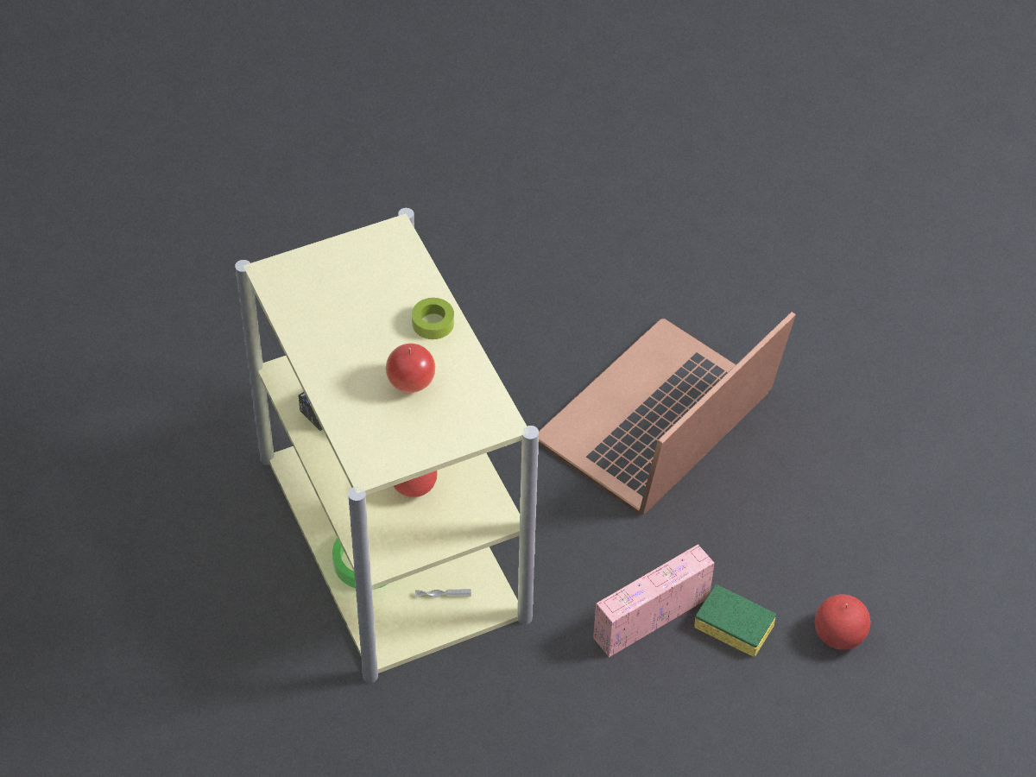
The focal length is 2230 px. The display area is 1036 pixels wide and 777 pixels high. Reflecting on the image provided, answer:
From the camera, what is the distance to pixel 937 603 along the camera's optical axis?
313.6 centimetres

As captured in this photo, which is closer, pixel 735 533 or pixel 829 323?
pixel 735 533

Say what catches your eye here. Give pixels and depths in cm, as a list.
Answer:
- laptop (652,402): 333.3 cm

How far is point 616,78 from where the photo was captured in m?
3.779

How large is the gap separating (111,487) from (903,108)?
146.8 centimetres

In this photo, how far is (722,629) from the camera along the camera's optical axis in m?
3.069

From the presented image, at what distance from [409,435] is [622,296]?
2.609ft

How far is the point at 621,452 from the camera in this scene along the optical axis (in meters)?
3.275

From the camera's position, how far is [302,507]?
3.210 meters

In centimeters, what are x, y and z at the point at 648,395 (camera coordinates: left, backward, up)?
(-19.6, -334.2, -1.1)

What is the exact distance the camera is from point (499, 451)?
328.9cm

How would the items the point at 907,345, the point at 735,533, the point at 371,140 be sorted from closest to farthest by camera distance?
the point at 735,533 → the point at 907,345 → the point at 371,140

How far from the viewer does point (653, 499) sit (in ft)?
10.511

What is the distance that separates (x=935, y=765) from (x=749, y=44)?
1.398 m

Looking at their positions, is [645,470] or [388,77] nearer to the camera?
[645,470]

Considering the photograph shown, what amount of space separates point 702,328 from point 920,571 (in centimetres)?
52.9

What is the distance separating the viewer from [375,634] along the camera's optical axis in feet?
10.101

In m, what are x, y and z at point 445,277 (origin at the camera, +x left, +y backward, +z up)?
(0.114, -3.497, 0.174)
